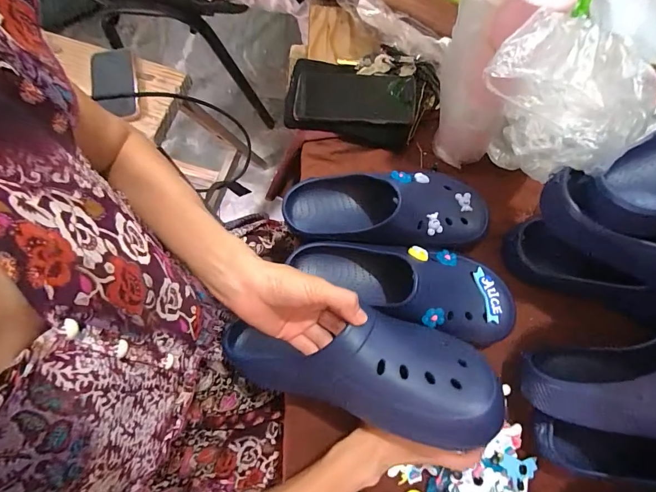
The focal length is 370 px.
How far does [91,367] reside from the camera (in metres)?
0.248

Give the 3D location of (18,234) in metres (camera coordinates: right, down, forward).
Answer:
(-0.163, -0.006, 0.214)

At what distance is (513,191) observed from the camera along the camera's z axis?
505 mm

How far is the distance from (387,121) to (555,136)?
23.4cm

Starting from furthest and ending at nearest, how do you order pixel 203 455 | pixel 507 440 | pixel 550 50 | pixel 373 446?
pixel 203 455
pixel 507 440
pixel 373 446
pixel 550 50

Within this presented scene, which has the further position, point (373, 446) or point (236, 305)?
point (373, 446)

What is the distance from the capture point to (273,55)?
1516 millimetres

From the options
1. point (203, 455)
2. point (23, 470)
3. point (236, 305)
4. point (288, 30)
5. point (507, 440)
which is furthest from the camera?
point (288, 30)

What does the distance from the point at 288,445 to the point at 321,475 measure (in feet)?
0.265

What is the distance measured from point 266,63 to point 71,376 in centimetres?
152.4

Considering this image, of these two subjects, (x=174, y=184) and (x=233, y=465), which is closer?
(x=174, y=184)

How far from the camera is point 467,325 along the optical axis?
40.5 centimetres

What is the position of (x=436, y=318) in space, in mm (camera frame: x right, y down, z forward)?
(119, 78, 389)

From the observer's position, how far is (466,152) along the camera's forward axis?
0.512 metres

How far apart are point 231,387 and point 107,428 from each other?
0.714ft

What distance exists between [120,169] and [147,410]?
0.228m

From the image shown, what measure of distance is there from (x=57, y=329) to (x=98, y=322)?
3.1cm

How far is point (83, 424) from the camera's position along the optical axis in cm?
24.3

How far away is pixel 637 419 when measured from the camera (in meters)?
0.325

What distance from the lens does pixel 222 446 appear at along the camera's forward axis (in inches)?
19.07

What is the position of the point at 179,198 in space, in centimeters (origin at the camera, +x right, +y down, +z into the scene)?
(-14.2, -4.6, 37.7)

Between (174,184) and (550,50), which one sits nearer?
(550,50)

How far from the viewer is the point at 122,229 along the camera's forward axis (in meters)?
0.270
